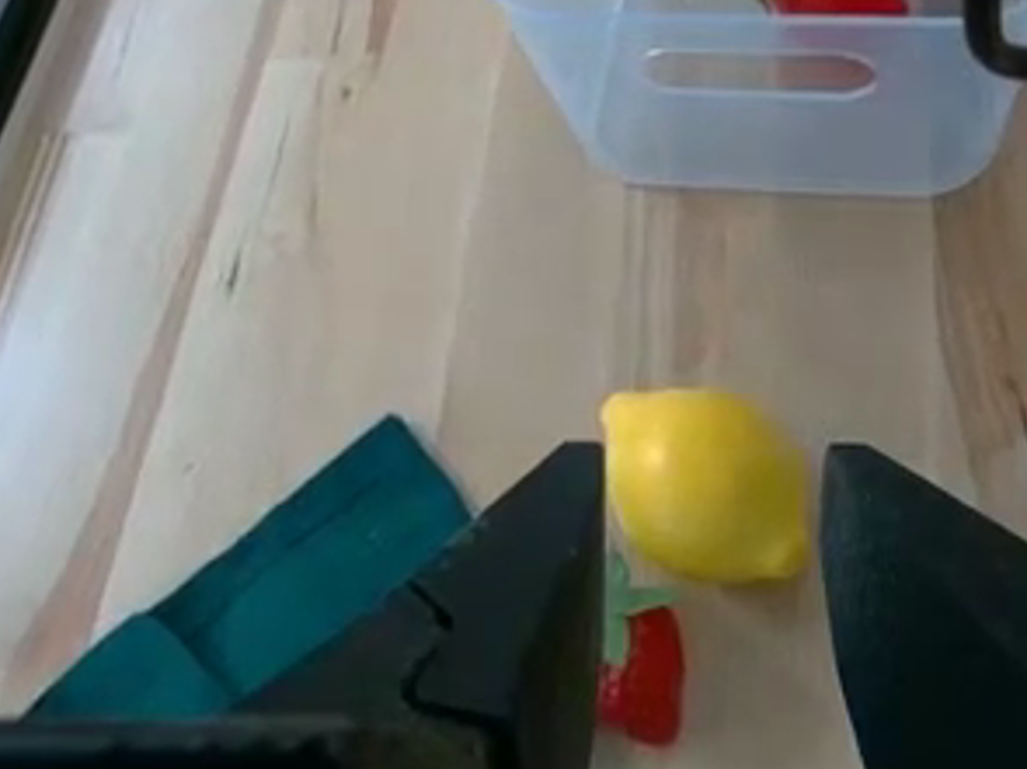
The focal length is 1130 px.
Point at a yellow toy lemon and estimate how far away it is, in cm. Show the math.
Pixel: (704, 464)
Edge pixels: (703, 391), (703, 579)
Span in the image = 579 − 391 = 188 px
Actual span ≈ 4.4 cm
Distance = focal length × actual span ÷ span in the image = 1130 × 4.4 ÷ 188 = 26.4 cm
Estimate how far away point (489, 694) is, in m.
0.060
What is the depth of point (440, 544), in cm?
29.6
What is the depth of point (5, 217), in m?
0.378
